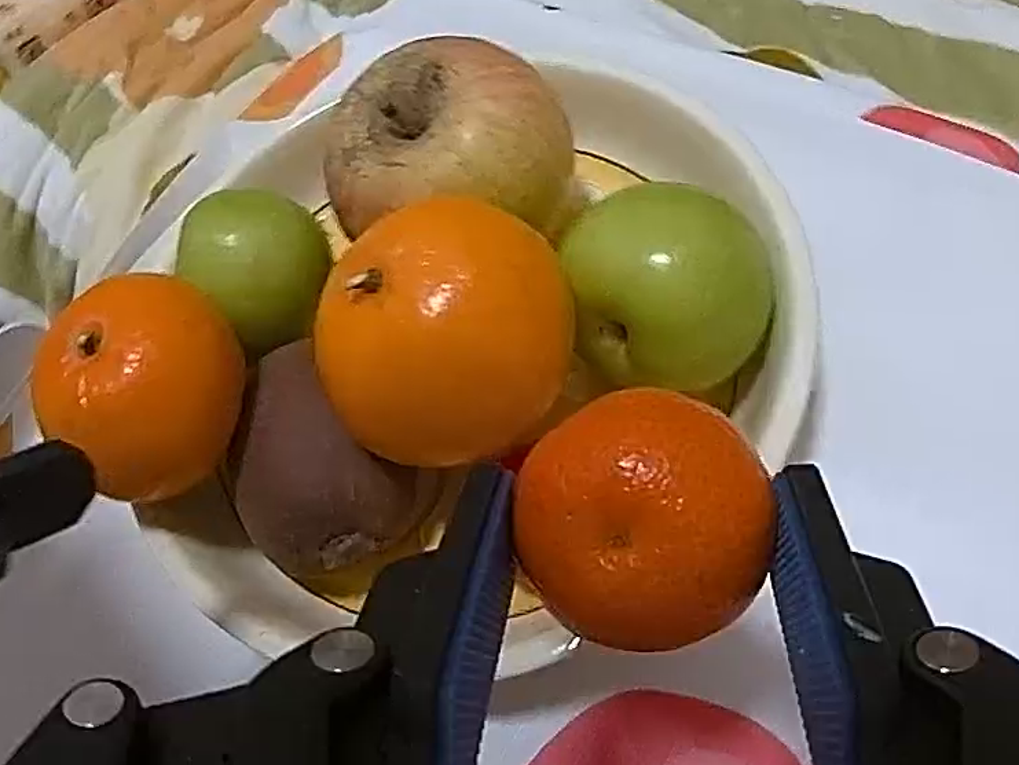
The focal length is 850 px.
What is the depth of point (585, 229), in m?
0.199
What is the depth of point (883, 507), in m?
0.204
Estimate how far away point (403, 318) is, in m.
0.164
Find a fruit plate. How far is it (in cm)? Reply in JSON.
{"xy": [636, 132], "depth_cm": 25.9}
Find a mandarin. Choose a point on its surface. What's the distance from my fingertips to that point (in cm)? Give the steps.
Where the fingertips would meet: at (641, 506), depth ≈ 12.9 cm
Mandarin: at (644, 498), depth ≈ 10.2 cm
Forward = object depth − fingertip depth = 10.2 − 12.9 = -2.7 cm
Right of the fingertips ≈ 0.0 cm
Down from the fingertips ≈ -0.9 cm
Straight-line distance = √(forward² + right² + down²) = √((-2.7)² + 0.0² + (-0.9)²) = 2.8 cm
